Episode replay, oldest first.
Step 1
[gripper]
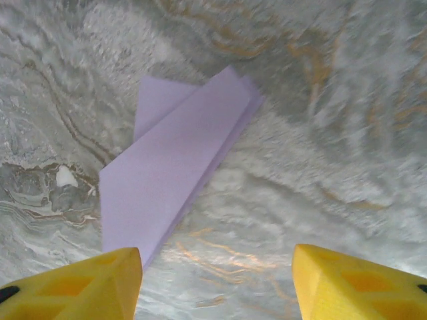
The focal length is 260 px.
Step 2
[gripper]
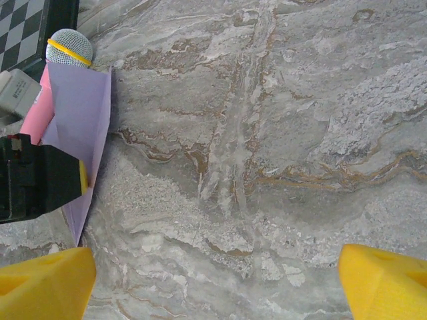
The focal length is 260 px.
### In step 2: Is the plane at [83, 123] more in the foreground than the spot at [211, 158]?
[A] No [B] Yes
[A]

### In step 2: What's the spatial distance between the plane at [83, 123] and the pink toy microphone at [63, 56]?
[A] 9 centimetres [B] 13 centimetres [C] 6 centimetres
[A]

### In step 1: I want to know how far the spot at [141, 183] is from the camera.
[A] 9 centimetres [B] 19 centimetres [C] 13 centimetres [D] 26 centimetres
[B]

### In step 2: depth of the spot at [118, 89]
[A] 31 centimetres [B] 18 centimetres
[A]

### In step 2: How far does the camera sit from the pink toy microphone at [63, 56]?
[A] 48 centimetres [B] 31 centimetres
[B]

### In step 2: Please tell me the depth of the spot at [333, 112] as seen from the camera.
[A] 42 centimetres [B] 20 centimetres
[B]

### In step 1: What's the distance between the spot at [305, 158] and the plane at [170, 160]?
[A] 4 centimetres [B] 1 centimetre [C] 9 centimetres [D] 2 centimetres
[C]

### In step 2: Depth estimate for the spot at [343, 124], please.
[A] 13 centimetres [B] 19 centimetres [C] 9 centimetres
[B]

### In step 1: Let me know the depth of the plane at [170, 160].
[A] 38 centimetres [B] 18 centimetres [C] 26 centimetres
[B]

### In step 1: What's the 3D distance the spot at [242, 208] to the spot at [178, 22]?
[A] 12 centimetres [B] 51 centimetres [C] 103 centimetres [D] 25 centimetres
[A]

